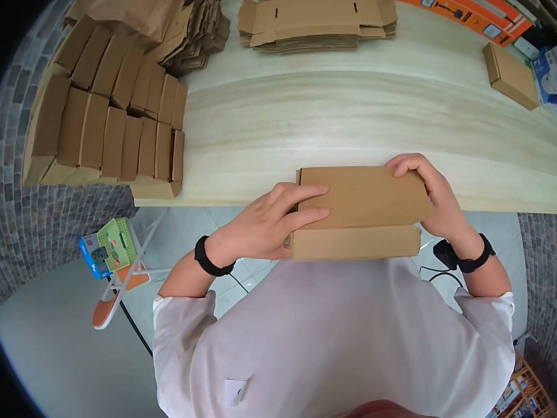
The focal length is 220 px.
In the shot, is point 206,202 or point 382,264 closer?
point 382,264

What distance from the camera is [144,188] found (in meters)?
0.40

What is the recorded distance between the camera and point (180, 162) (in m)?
0.40

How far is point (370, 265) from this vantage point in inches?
10.13

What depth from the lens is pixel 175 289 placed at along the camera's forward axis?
12.81 inches

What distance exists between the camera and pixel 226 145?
38.0 centimetres

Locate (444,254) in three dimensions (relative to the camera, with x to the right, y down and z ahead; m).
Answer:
(0.282, 0.079, 0.282)

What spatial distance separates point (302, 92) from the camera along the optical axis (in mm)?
327

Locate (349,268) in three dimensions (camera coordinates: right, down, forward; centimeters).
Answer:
(9.2, 7.8, 26.3)

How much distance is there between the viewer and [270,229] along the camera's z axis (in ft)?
0.91

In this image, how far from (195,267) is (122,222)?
891mm

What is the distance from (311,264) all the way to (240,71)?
368mm

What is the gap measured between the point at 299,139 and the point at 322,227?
170 millimetres

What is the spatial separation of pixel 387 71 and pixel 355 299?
0.36 m

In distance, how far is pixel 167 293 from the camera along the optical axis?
1.078ft

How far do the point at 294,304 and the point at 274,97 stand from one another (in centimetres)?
32.3

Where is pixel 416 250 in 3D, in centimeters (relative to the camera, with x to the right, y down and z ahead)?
(15.4, 4.7, 20.2)

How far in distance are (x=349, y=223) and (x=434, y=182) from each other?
13.1cm

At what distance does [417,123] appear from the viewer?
27.6cm
